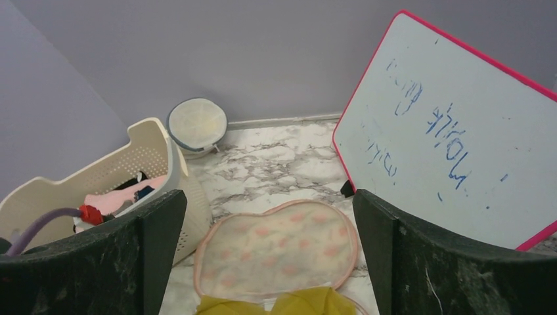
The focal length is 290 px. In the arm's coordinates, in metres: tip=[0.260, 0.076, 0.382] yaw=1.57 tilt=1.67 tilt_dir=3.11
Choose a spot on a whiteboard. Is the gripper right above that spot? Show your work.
Whiteboard: pixel (445, 134)
Going straight down, the gripper lands: below the picture
Gap right in the picture ≈ 0.181 m
Gap up in the picture ≈ 0.188 m
Picture right, in the arm's axes = (cos(yaw), sin(yaw)) = (cos(1.57), sin(1.57)) = (0.001, 1.000)
Picture up, in the arm's axes = (-sin(yaw), cos(yaw)) = (-1.000, 0.001)
Move = gap right × picture right + gap up × picture up = 0.181 × (0.001, 1.000) + 0.188 × (-1.000, 0.001) = (-0.188, 0.181) m
New position = tip + move = (0.260, 0.076) + (-0.188, 0.181) = (0.072, 0.257) m
Distance to move = √((-0.188)² + 0.181²) = 0.261 m
Lined up (within 0.02 m)? 0.261 ≥ 0.02, so no
